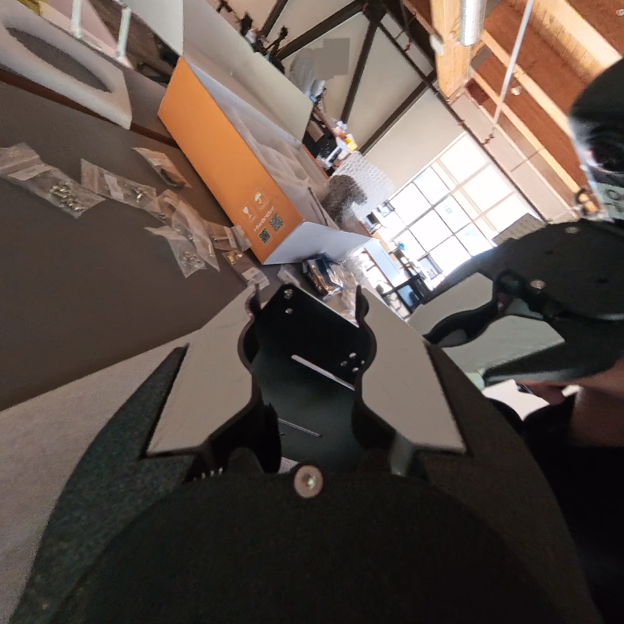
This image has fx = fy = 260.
If I'm looking through this camera, how far away is the point at column 185, row 5? Answer: about 53.2 cm
Does the gap between the lens and the point at column 347, row 396 exceed 23 cm? Yes or no? Answer: no
Check: the point at column 401, row 259 nearer than 190 cm to camera? Yes or no? Answer: no
What's the camera depth reading for the point at column 546, row 615? Answer: about 3.7 cm
